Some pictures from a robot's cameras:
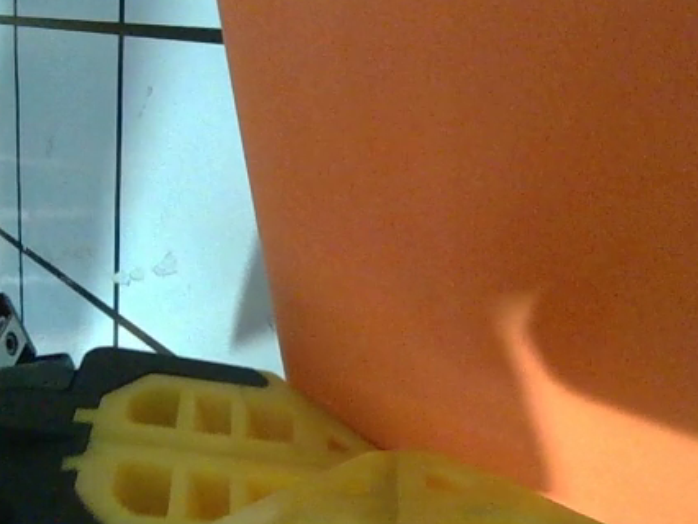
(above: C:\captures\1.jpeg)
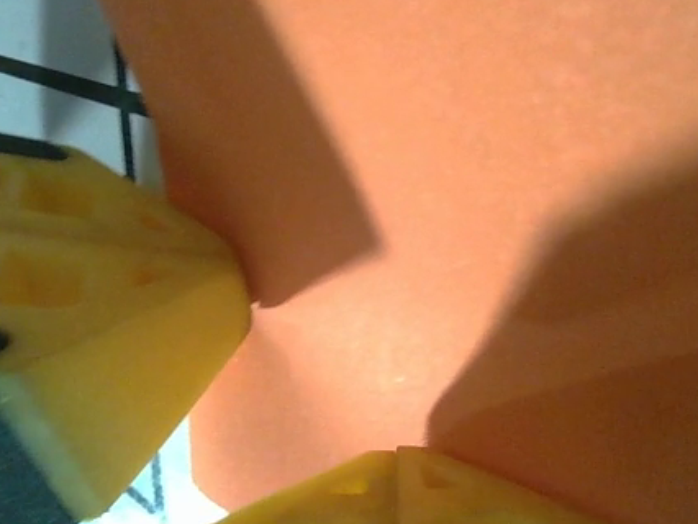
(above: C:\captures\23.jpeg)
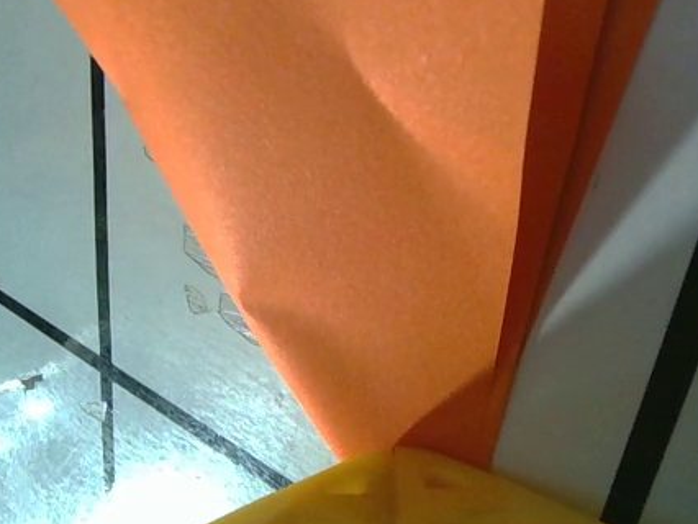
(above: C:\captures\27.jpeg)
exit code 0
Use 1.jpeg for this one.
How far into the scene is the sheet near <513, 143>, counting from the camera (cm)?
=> 7
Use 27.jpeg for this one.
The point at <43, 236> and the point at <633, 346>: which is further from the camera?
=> point at <43, 236>
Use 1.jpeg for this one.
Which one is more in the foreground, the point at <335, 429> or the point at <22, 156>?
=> point at <335, 429>
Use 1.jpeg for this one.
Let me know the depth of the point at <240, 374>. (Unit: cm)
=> 15
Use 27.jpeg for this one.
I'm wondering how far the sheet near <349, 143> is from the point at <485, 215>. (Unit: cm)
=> 2
